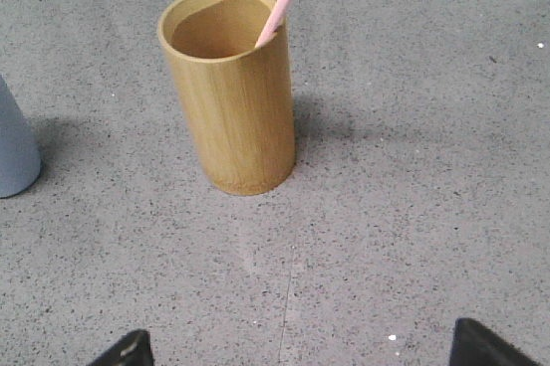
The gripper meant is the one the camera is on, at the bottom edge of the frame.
| fingertip centering move for the bamboo cup at (x=233, y=104) (centimetres; count left and down as positive) | 4.3, -3.6 |
| the bamboo cup at (x=233, y=104) forward separation from the gripper tips along the gripper's pointing direction (centimetres) | 21.8 |
